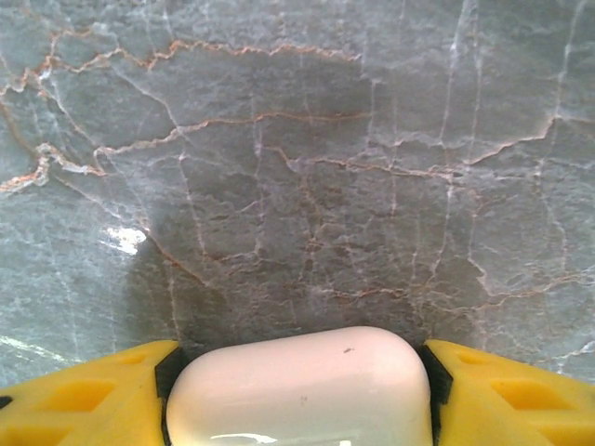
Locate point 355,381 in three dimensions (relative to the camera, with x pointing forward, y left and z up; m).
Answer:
(0.074, -0.011, -0.033)

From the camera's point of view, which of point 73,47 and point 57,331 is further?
point 57,331

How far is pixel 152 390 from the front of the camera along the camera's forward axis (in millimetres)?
79

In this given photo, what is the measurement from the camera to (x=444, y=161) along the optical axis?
7.6 cm

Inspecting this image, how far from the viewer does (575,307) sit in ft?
0.286

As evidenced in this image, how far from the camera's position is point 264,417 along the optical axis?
2.89 inches

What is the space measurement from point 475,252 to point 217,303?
62 millimetres

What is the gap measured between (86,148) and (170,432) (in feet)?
0.209

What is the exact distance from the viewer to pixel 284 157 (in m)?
0.077

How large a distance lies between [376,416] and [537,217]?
0.055 meters

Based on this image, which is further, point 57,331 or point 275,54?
point 57,331

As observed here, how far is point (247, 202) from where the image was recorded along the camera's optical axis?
0.263 ft

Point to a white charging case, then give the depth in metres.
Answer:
(297, 386), 0.074 metres

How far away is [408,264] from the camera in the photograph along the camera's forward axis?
0.276ft

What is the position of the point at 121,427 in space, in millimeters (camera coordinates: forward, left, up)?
(65, 33, -38)

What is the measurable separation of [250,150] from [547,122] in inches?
2.41

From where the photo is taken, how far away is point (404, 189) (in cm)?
7.9
